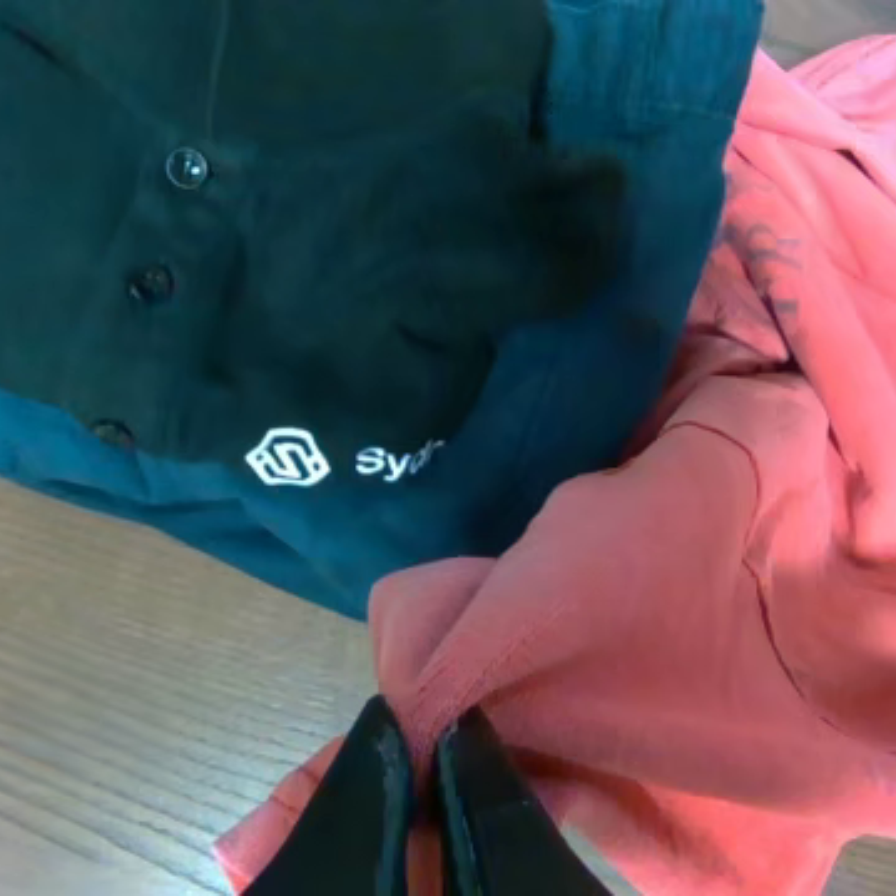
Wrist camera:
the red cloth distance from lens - 265 millimeters
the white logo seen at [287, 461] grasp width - 20 millimeters
